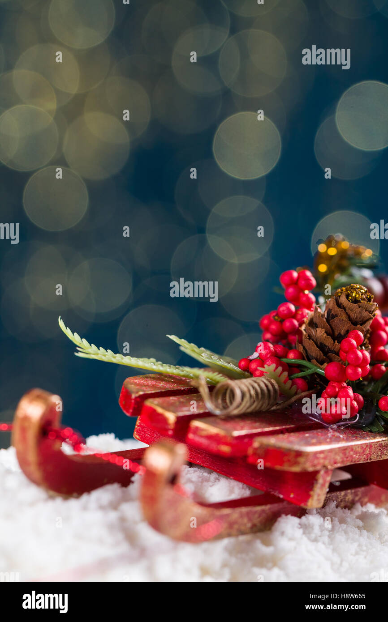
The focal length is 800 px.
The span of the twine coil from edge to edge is 1.3 cm.
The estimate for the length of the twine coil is 4.0 cm.
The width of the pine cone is 2.6 cm.
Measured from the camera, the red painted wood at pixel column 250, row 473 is 30.3 cm away.
